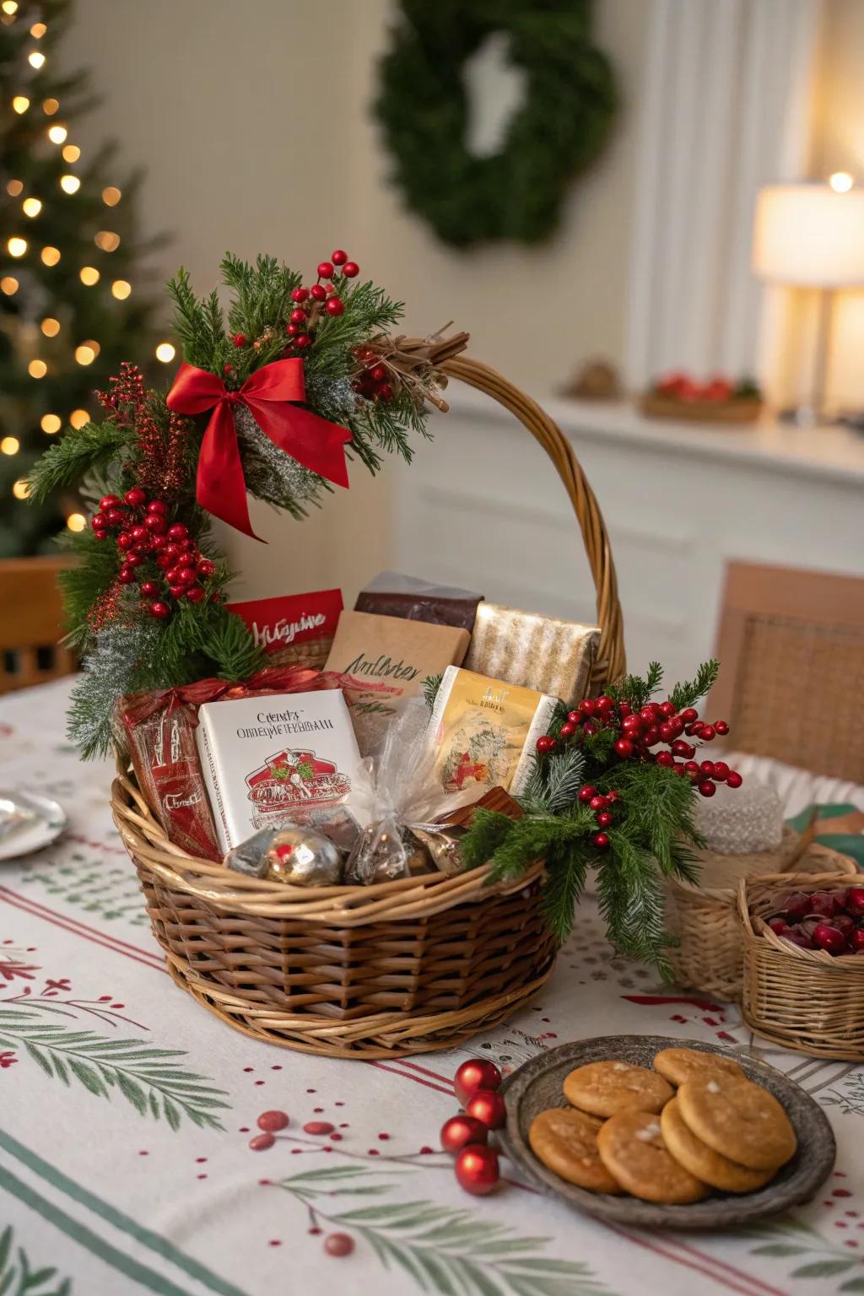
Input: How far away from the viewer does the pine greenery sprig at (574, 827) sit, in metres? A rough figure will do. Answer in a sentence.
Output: Along the camera's viewing axis, the pine greenery sprig at (574, 827) is 1.20 metres out.
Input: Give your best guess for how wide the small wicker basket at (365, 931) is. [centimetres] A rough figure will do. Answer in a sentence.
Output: The real-world width of the small wicker basket at (365, 931) is close to 29 centimetres.
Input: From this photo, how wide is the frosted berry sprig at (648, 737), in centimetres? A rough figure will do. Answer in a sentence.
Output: The breadth of the frosted berry sprig at (648, 737) is about 10 centimetres.
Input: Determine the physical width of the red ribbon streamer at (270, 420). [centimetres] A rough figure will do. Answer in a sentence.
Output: Side to side, the width of the red ribbon streamer at (270, 420) is about 12 centimetres.
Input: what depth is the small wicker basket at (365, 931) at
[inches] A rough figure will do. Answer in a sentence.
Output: The camera is separated from the small wicker basket at (365, 931) by 46 inches.
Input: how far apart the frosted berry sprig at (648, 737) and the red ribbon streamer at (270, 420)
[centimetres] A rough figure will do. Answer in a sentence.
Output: The direct distance between the frosted berry sprig at (648, 737) and the red ribbon streamer at (270, 420) works out to 33 centimetres.
